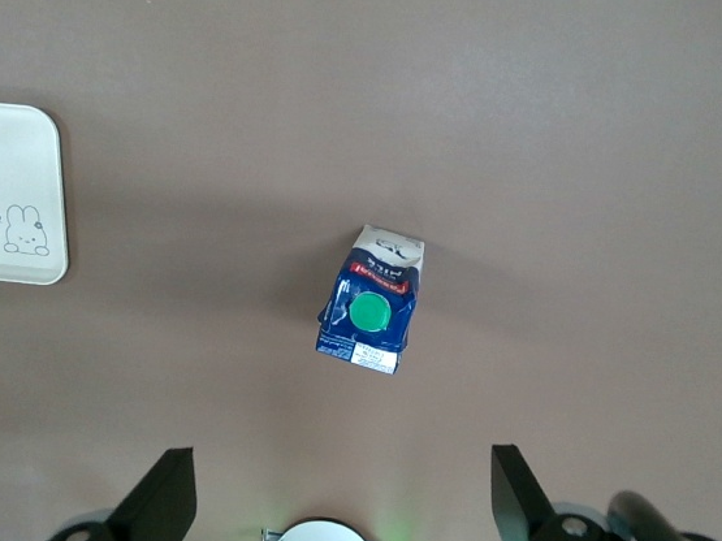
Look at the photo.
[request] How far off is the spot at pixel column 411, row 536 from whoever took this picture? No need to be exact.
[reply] 72 cm or so.
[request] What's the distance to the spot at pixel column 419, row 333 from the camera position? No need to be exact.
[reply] Maybe 64 cm.
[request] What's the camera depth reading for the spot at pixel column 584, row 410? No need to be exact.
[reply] The spot at pixel column 584, row 410 sits about 64 cm away.
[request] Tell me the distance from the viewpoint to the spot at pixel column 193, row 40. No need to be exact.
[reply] Somewhere near 57 cm.
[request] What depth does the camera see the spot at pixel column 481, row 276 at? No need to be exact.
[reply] That's 61 cm.
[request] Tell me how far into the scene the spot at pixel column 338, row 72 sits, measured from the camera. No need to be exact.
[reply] 56 cm, roughly.
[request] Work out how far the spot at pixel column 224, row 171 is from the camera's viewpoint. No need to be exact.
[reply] The camera is 61 cm from the spot at pixel column 224, row 171.
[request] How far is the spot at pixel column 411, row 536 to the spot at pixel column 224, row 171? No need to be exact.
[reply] Somewhere around 57 cm.
